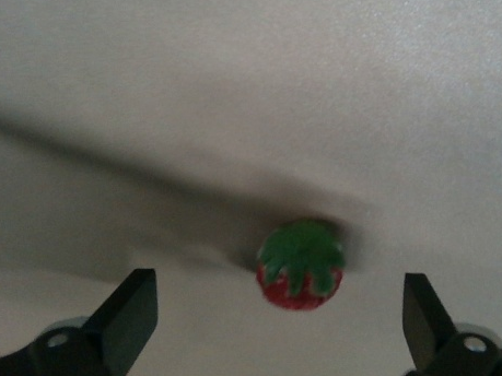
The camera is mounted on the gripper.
- How far sideways must you move the gripper to be aligned with the small red strawberry @ (300, 257) in mm? Positive means left.
= -8
- Gripper-frame vertical error to the small red strawberry @ (300, 257) in mm? Positive means up.
= +23
- Tell me the distance from the camera to the small red strawberry @ (300, 257). (in mm)
= 143
